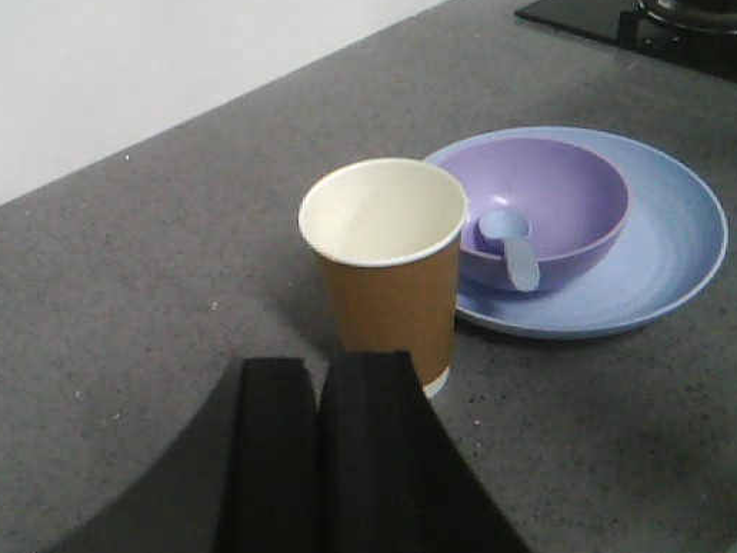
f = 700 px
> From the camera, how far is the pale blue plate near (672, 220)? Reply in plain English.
Looking through the camera, the pale blue plate near (672, 220) is about 20.1 in away.
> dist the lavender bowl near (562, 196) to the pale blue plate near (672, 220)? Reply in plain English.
Taking depth into account, the lavender bowl near (562, 196) and the pale blue plate near (672, 220) are 2.9 in apart.
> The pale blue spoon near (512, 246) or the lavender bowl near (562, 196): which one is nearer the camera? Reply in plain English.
Of the lavender bowl near (562, 196) and the pale blue spoon near (512, 246), the one nearer the lens is the pale blue spoon.
